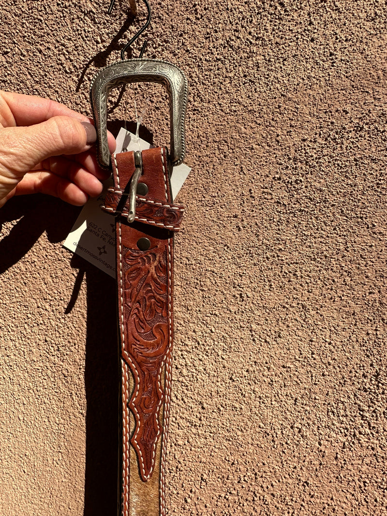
which farther the belt buckle at (141, 76) or the paper hang tag at (103, 223) = the paper hang tag
3D distance between the floral tooled leather at (147, 345) and the paper hang tag at (103, 223) = 95 mm
the floral tooled leather at (147, 345) depth = 248 mm
depth reading for the spot at pixel (344, 434) = 265 mm
the spot at pixel (220, 101) depth estimate = 267 mm
direct distance the spot at pixel (239, 420)–the belt buckle at (141, 76) = 246 mm
